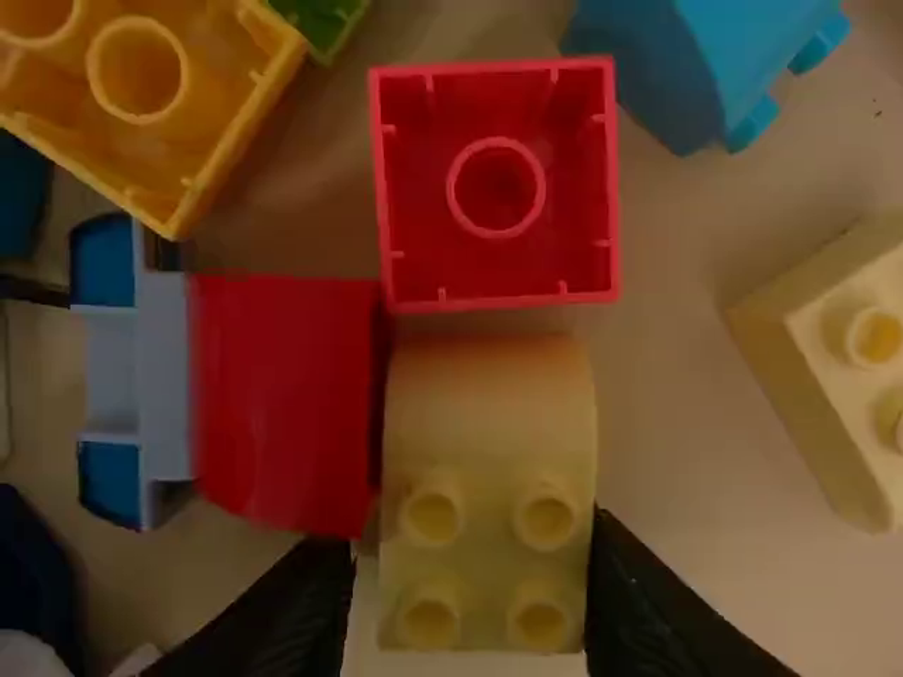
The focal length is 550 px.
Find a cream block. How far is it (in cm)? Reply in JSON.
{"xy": [487, 452], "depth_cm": 7.8}
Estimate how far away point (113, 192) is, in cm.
7.2
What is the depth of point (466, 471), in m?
0.08
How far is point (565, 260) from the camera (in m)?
0.08
